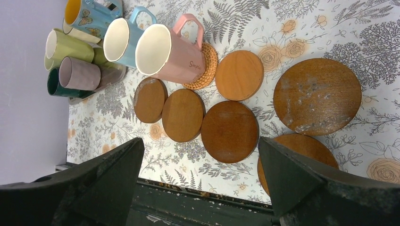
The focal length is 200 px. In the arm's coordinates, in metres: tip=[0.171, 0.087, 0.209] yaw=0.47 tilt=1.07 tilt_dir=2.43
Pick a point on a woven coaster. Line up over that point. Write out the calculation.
Woven coaster: pixel (208, 61)
Going straight down, the gripper lands at: (279, 134)
Gap right in the image ≈ -0.126 m
Gap up in the image ≈ 0.140 m
Image right, in the arm's axes = (cos(yaw), sin(yaw)) = (cos(0.47), sin(0.47)) = (0.892, 0.453)
Image up, in the arm's axes = (-sin(yaw), cos(yaw)) = (-0.453, 0.892)
Move = gap right × image right + gap up × image up = -0.126 × (0.892, 0.453) + 0.140 × (-0.453, 0.892) = (-0.176, 0.068) m
Target = tip + move = (0.171, 0.087) + (-0.176, 0.068) = (-0.005, 0.155) m
Distance to move = √((-0.176)² + 0.068²) = 0.189 m
Lined up before moving (within 0.02 m)? 0.189 ≥ 0.02, so no
